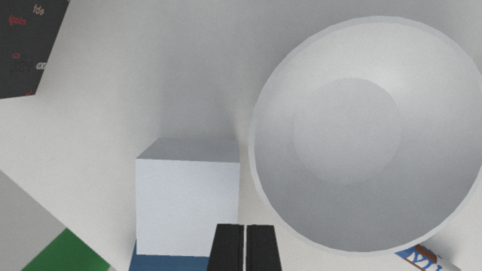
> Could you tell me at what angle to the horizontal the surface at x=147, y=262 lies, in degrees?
55°
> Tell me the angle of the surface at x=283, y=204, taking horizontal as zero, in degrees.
64°
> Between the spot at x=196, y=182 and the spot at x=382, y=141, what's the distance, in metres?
0.12m
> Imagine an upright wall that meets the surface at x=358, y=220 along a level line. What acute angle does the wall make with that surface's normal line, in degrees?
53°
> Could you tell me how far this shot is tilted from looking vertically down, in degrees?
11°
